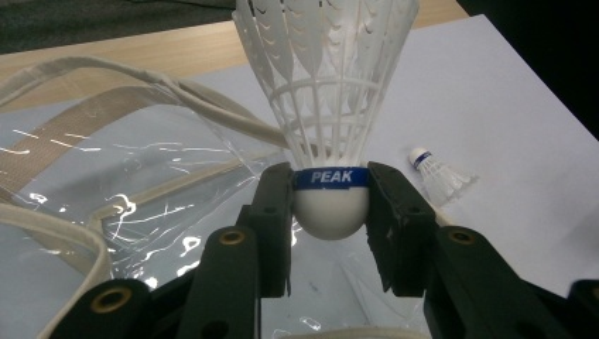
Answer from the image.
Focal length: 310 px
Measured from the camera, pixel x=396, y=20 is nine centimetres away.
Depth-wise, pixel x=202, y=91 exceeds pixel x=431, y=263 by thirteen centimetres.
From the viewpoint of this photo, pixel x=280, y=47 is nine centimetres away.
